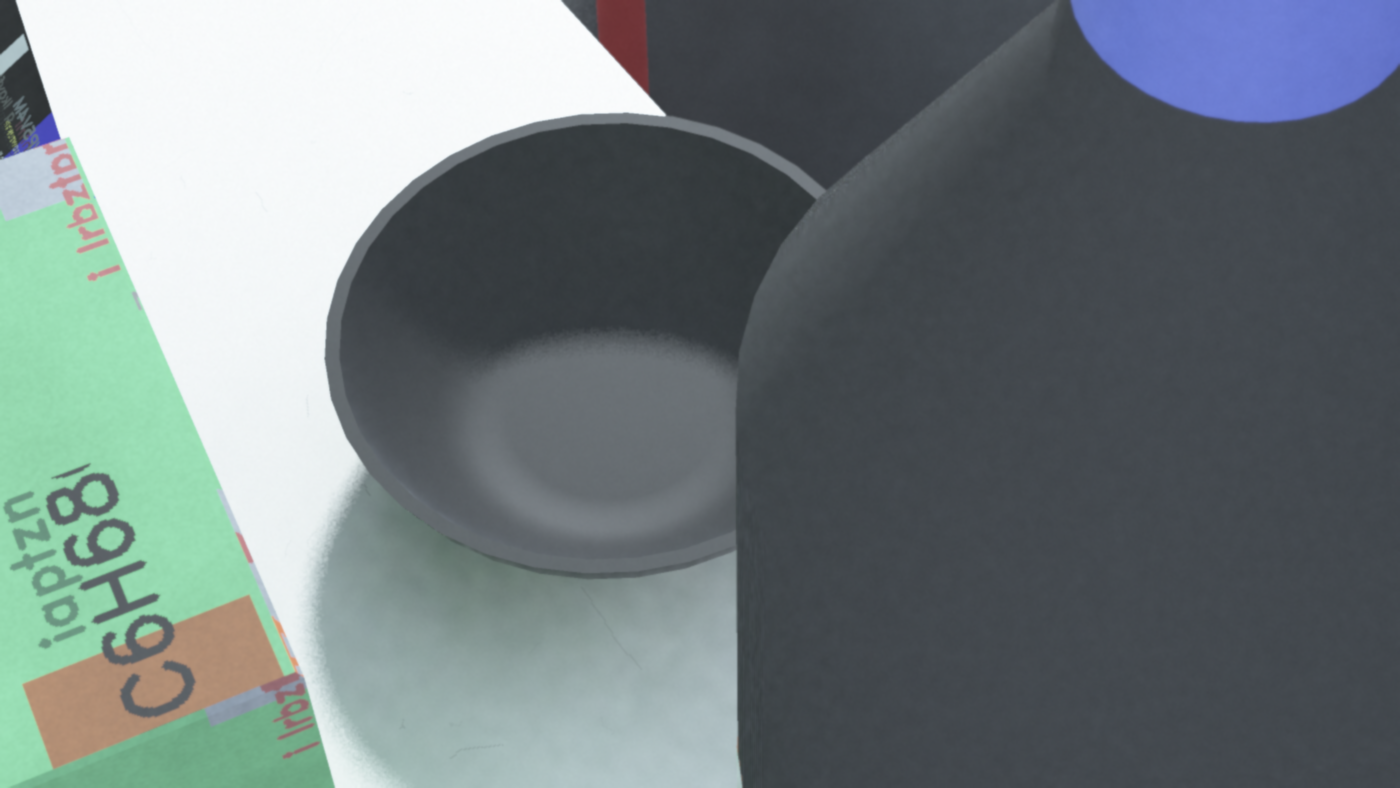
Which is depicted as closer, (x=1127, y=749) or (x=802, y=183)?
(x=1127, y=749)

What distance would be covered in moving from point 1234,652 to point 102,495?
15.8 cm

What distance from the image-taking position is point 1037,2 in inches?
66.31

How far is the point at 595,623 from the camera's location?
538 millimetres

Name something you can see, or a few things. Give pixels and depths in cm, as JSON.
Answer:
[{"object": "bowl", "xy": [564, 339], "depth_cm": 57.2}]

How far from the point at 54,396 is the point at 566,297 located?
23.0cm

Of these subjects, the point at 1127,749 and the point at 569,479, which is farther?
the point at 569,479

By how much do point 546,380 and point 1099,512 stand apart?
32.5 centimetres

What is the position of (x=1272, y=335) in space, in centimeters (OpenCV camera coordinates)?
(5.1, -0.5, 23.9)

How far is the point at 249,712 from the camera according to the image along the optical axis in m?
0.333

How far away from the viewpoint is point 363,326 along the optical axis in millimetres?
549

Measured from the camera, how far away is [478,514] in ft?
1.769

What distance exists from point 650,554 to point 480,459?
0.151 feet

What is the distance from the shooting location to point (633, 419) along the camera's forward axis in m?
0.560

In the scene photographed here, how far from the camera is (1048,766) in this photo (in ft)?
0.865

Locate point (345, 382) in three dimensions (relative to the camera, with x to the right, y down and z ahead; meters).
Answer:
(-0.070, -0.002, 0.534)

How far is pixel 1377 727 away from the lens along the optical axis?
0.262 metres

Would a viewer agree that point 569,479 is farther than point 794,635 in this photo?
Yes
